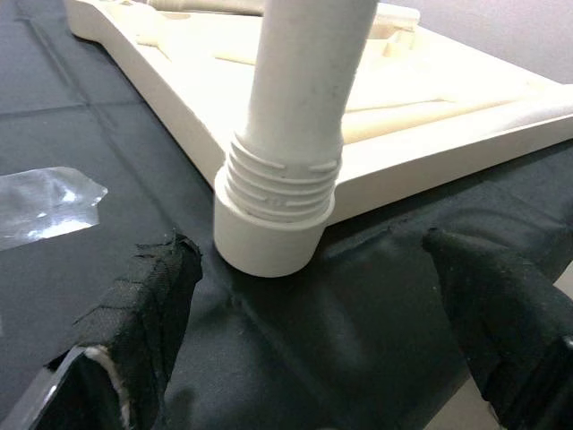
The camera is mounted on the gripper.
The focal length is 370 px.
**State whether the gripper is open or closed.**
Open.

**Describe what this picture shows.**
A white plastic post with a ridged collar stands at the corner of a white, upturned tray-like frame on a dark creased surface, with two black-wrapped gripper fingers in the foreground and a clear piece of plastic at the left.

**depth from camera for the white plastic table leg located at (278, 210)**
14.1cm

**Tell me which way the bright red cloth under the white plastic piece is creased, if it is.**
The cloth is black, not red; it has several creases.

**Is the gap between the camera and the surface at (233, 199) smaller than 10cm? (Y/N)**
N

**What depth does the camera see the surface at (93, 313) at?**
6.4cm

